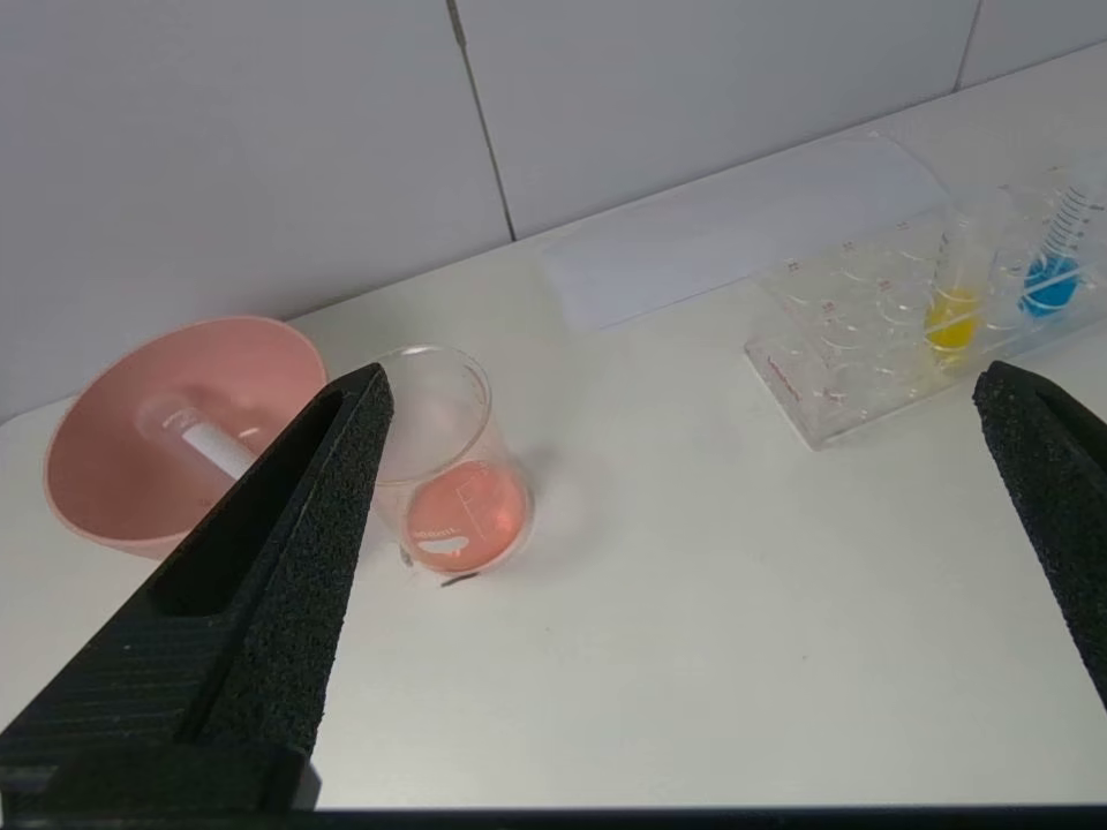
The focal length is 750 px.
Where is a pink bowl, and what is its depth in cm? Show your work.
Position in the image: (118, 460)
Edges: (74, 529), (267, 318)
Size in pixels = sqrt((267 - 74)^2 + (529 - 318)^2) = 286 px
Actual size: about 14.6 cm
Distance from the camera = focal length * actual size / size in pixels = 750 * 14.6 / 286 = 38.3 cm
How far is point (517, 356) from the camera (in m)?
0.50
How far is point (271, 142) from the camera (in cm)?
44.4
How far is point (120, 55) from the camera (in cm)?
38.1
